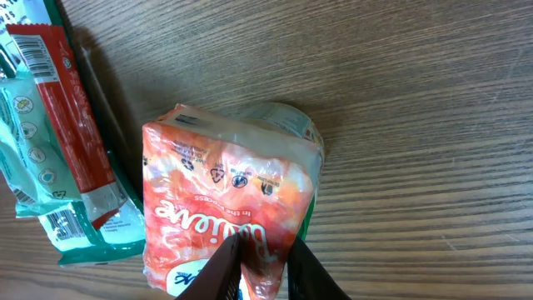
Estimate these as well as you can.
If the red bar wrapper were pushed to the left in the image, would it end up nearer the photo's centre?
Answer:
no
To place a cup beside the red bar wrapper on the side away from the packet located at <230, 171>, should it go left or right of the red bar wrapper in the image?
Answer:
left
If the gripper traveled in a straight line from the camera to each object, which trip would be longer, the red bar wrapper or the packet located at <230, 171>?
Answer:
the red bar wrapper
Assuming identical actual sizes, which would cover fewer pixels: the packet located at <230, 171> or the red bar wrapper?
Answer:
the red bar wrapper
